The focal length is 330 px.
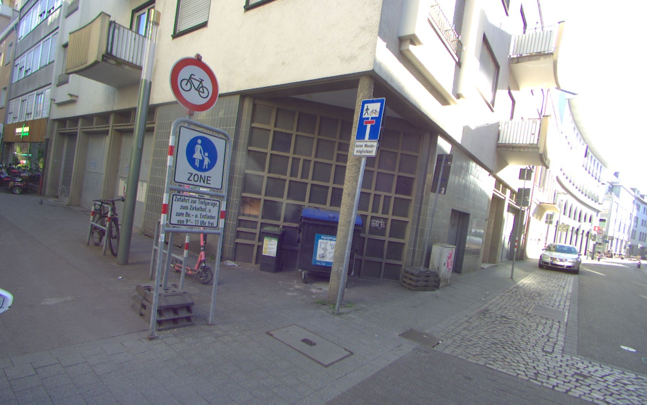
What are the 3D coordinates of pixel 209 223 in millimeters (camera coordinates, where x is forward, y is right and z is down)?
(3701, -1289, 133)

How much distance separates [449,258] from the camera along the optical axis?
26.9ft

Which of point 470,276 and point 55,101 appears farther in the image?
point 55,101

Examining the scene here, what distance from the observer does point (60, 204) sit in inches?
574

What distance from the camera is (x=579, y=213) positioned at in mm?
49616

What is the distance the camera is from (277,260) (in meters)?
7.11

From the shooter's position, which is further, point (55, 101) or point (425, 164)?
point (55, 101)

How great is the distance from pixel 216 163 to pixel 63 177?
17.6 meters

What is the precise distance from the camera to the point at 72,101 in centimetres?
1426

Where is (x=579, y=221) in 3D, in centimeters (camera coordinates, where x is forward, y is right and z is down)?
(4961, 3790, 138)

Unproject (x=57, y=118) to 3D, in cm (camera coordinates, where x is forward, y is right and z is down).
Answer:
(1617, -1301, -434)

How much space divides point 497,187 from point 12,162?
3145cm

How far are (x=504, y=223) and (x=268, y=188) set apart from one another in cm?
1265

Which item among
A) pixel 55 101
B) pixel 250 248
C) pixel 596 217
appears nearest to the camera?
pixel 250 248

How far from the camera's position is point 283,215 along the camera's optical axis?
757 cm

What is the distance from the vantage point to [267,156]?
294 inches

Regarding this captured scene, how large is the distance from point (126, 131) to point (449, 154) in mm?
10721

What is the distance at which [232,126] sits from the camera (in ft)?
24.2

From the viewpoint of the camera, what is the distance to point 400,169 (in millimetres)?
7899

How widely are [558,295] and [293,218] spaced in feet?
26.6

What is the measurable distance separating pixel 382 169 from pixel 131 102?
8409 mm

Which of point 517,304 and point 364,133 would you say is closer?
point 364,133

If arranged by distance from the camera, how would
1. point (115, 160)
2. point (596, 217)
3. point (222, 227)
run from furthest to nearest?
1. point (596, 217)
2. point (115, 160)
3. point (222, 227)
